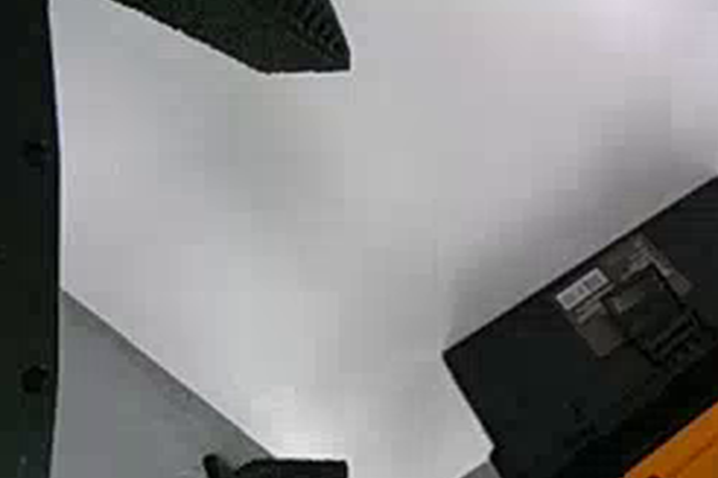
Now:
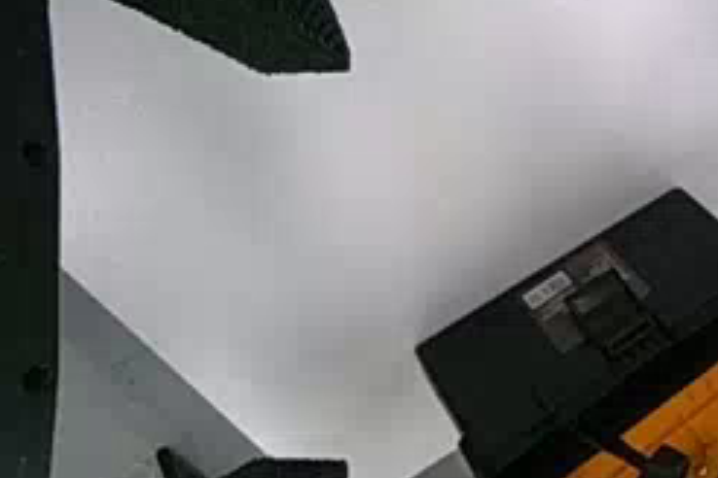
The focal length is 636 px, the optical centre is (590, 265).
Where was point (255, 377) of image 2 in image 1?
[272, 388]
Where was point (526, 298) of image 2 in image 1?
[560, 298]
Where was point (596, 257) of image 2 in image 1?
[634, 253]
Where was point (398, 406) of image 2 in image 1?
[428, 415]
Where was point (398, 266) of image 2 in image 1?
[419, 267]
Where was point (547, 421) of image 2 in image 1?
[584, 431]
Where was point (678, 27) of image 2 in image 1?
out of view
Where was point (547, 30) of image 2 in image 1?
[571, 0]
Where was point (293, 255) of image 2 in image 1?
[303, 256]
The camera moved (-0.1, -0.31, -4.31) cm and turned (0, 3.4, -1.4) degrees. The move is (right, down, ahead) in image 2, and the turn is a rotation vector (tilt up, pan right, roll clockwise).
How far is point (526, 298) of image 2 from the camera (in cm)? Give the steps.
Same point in image 1: (560, 298)
Lens distortion: small
With the camera's turn undone = (560, 298) rotated by (0, -3.4, 1.4) degrees = (521, 297)
Parallax in x = 521 - 526 = -5 px, too small to triangulate
Depth by eye ≈ 61.6 cm
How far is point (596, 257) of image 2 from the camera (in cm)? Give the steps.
Same point in image 1: (634, 253)
Lens distortion: small
With the camera's turn undone = (634, 253) rotated by (0, -3.4, 1.4) degrees = (596, 254)
Parallax in y = 254 - 257 = -3 px, too small to triangulate
Depth by eye ≈ 64.1 cm
